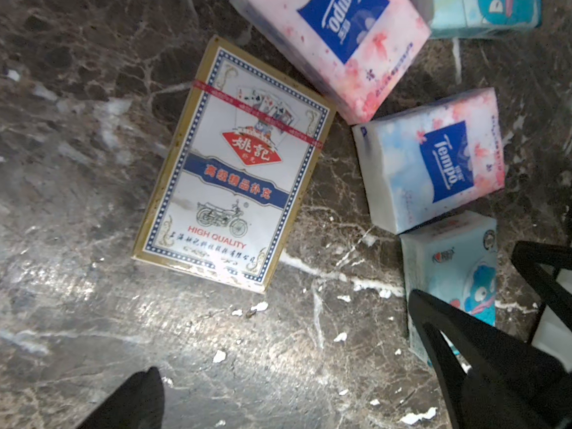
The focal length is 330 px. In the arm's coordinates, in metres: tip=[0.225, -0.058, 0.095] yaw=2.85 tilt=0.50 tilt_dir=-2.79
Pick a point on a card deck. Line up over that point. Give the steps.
Card deck: pixel (234, 163)
Going straight down, the gripper lands at: (264, 293)
Gap right in the image ~ -0.011 m
Gap up in the image ~ 0.056 m
Image right, in the arm's axes = (cos(yaw), sin(yaw)) = (cos(2.85), sin(2.85)) = (-0.958, 0.287)
Image up, in the arm's axes = (-sin(yaw), cos(yaw)) = (-0.287, -0.958)
Move = gap right * image right + gap up * image up = -0.011 * (-0.958, 0.287) + 0.056 * (-0.287, -0.958) = (-0.006, -0.057) m
Target = tip + move = (0.225, -0.058) + (-0.006, -0.057) = (0.219, -0.115) m
Length of the move = sqrt((-0.006)**2 + (-0.057)**2) = 0.057 m
Lined up before moving (within 0.02 m)? 0.057 >= 0.02, so no
